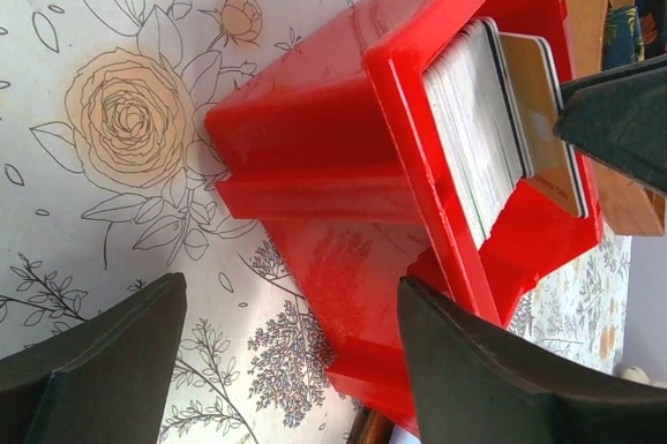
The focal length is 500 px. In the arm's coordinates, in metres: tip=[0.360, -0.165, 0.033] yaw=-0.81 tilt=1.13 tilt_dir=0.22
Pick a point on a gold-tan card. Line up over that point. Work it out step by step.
Gold-tan card: pixel (556, 181)
Spot straight below the gripper: (232, 276)
Offset right in the picture ≈ 0.056 m
Offset up in the picture ≈ 0.031 m
Picture right, in the arm's axes = (cos(yaw), sin(yaw)) = (cos(-0.81), sin(-0.81)) = (0.689, -0.724)
Picture up, in the arm's axes = (-sin(yaw), cos(yaw)) = (0.724, 0.689)
Move = offset right · picture right + offset up · picture up = 0.056 · (0.689, -0.724) + 0.031 · (0.724, 0.689) = (0.061, -0.019) m
New position = tip + move = (0.360, -0.165) + (0.061, -0.019) = (0.421, -0.184) m
Distance to move = √(0.061² + (-0.019)²) = 0.064 m
Lined up before the move (within 0.02 m)? 0.064 ≥ 0.02, so no
